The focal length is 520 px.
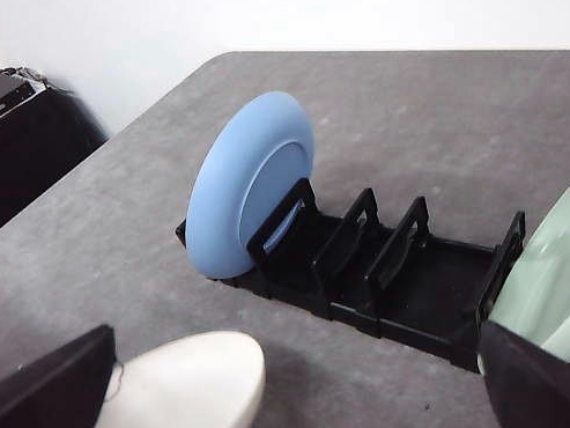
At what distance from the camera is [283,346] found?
495mm

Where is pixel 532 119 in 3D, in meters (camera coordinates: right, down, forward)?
(0.287, -0.109, 0.602)

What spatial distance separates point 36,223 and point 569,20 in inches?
32.27

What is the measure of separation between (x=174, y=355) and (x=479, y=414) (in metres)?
0.24

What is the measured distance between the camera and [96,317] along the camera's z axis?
0.62m

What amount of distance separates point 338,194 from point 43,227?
48.4 centimetres

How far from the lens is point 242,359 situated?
15.73 inches

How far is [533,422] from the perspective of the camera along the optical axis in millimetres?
95

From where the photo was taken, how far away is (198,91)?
1.01 metres

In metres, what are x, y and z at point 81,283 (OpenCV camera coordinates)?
(-0.263, 0.091, 0.685)

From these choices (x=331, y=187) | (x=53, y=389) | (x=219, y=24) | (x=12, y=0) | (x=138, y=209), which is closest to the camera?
(x=53, y=389)

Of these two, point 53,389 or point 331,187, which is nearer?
point 53,389

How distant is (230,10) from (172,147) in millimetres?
322

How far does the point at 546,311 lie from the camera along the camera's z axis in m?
0.39

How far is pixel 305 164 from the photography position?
0.55 m

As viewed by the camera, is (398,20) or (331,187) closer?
(331,187)

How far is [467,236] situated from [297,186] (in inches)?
6.97

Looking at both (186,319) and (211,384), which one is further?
(186,319)

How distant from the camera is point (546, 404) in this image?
89mm

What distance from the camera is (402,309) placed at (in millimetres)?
468

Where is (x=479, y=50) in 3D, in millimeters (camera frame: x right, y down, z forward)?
(282, -237, 755)

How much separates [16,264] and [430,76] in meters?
0.66

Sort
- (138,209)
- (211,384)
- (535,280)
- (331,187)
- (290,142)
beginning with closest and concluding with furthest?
(211,384) < (535,280) < (290,142) < (331,187) < (138,209)
